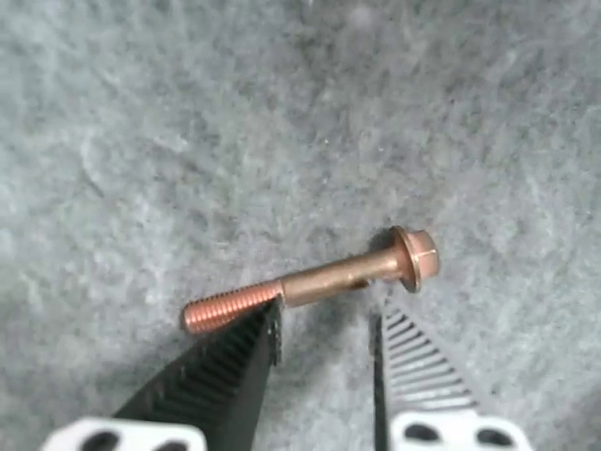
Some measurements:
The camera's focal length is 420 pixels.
Input: Find the difference in distance from the camera, pixel (206, 318) versus the grey carpet located at (142, 113). Measure in m.
Output: 0.022 m.
Input: Find the difference in distance from the camera, pixel (486, 358) versus pixel (233, 111). Measure in m.
Output: 0.064 m.
Input: From where this photo was taken, how far away is pixel (161, 341)? Measure in m.
Output: 0.118 m.
Input: How far does pixel (221, 141) lie from the point of view of this shot? Measure in m.
Output: 0.101 m.
Input: What's the range from the camera to pixel (256, 315)? Measure in m.
Output: 0.113 m.
Input: Please report the distance between the lens and pixel (406, 352). Measure in m.
Output: 0.098 m.
Input: Pixel (161, 341) from the grey carpet located at (142, 113), distance? Measure in m.
Output: 0.062 m.
Input: Tell me how far it is between pixel (206, 318) and pixel (486, 358). Measure in m.
Output: 0.112 m.
